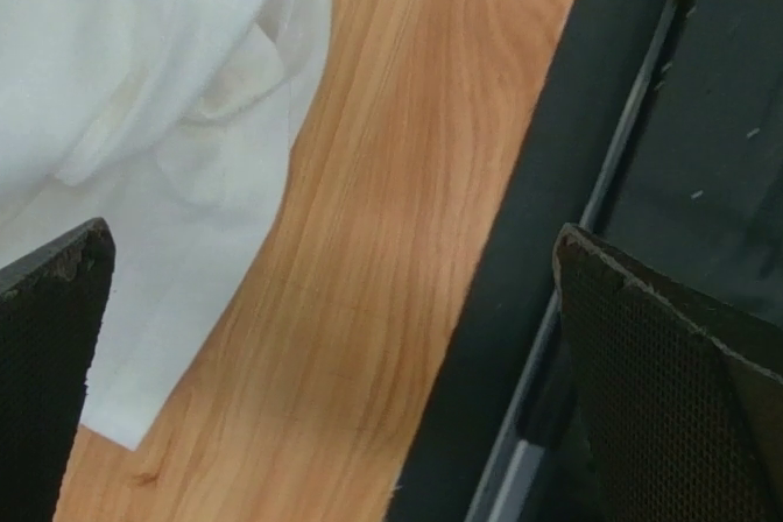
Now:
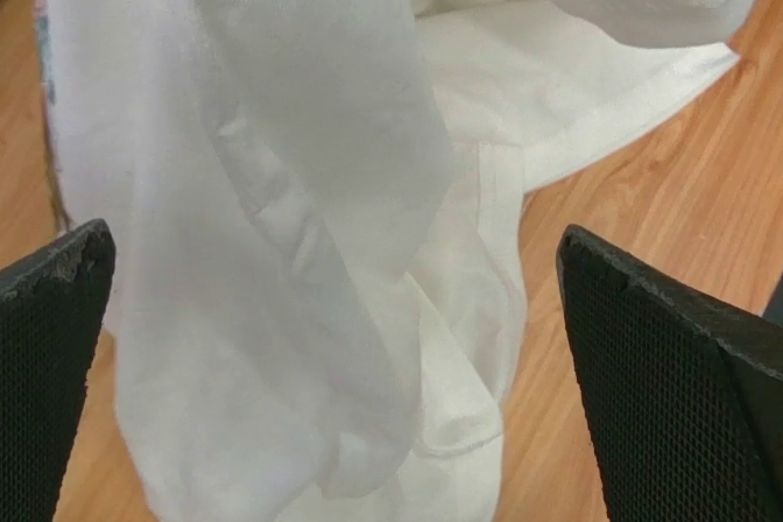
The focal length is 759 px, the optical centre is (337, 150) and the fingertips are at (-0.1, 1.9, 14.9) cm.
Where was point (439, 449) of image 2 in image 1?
[207, 115]
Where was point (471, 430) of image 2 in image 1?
[239, 86]
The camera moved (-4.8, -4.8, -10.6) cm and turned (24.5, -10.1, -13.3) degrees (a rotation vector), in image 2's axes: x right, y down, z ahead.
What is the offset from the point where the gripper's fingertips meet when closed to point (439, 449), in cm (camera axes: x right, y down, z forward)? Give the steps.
In image 1: (207, 115)
Lens distortion: small
Without the rotation = (207, 115) rotated by (-24.5, 10.1, 13.3) degrees = (311, 435)
Parallax in x = 311 - 439 = -128 px
Pixels from centre = 311 - 337 = -26 px
Depth = (focal length * move right - pixels from centre * move ahead) / parallax = (759 * (-4.8) - (-26) * (-10.6)) / (-128) = (-3643.2 - 275.6) / (-128) = -3918.8 / (-128) = 30.6 cm
Right of the camera = (x - centre x) * depth / focal length = (439 - 337) * 30.6 / 759 = 4.1 cm
Down from the camera = (y - centre y) * depth / focal length = (449 - 150) * 30.6 / 759 = 12.1 cm
From the fingertips = (right, down, depth) - fingertips = (4.1, 12.1, 30.6) - (-0.1, 1.9, 14.9) = (4.2, 10.2, 15.7) cm
Between the fingers? no
